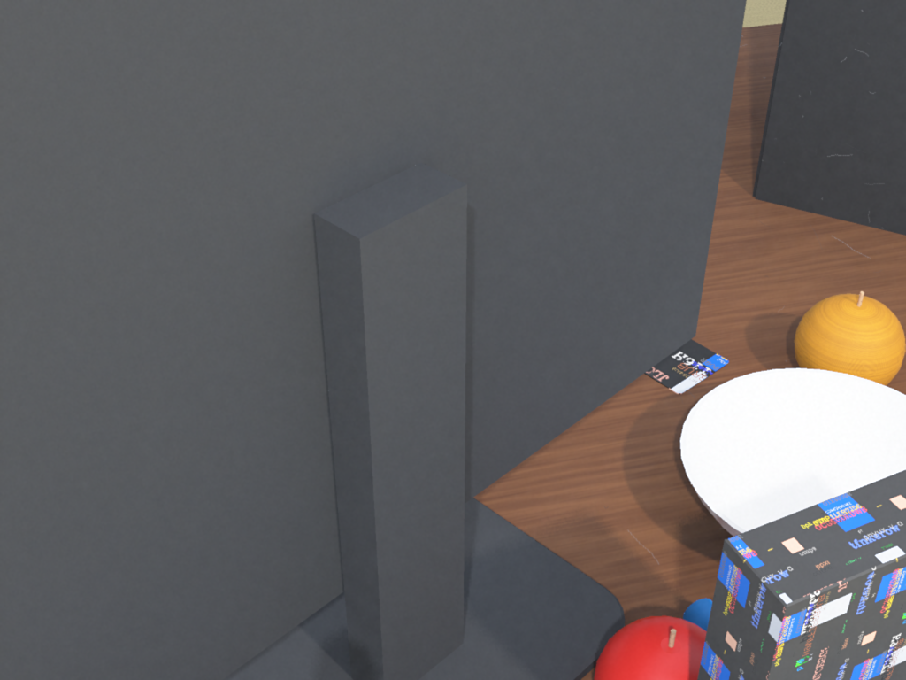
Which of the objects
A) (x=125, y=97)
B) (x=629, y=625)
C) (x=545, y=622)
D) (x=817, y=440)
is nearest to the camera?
(x=125, y=97)

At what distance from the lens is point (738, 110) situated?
1.137 meters

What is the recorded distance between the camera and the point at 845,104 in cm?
92.3

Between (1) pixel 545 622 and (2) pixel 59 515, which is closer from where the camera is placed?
(2) pixel 59 515

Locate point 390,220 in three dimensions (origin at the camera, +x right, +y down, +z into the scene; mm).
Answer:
(-23, -43, 435)

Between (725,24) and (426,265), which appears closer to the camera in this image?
(426,265)

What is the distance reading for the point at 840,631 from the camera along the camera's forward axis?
453 mm

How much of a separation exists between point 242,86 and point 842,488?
47.8 centimetres

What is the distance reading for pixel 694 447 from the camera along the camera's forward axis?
0.702m

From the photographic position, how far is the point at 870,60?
2.938 feet

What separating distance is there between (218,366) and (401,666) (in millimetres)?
214

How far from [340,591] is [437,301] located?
16.6 cm

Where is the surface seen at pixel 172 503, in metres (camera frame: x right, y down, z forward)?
(-0.106, 0.062, 0.452)

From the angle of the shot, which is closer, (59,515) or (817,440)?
(59,515)

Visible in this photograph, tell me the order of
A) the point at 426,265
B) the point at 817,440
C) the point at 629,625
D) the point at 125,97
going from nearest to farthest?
the point at 125,97
the point at 426,265
the point at 629,625
the point at 817,440

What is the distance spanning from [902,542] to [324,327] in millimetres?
234

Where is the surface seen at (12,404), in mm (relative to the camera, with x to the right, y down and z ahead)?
(-140, 20, 379)

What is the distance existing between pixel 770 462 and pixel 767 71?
0.599 metres

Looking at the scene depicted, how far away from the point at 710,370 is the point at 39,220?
1.805ft

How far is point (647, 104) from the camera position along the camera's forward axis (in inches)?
22.65

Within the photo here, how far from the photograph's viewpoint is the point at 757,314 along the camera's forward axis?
0.869 metres

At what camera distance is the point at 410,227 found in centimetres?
44.2

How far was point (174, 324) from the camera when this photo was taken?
0.414 meters
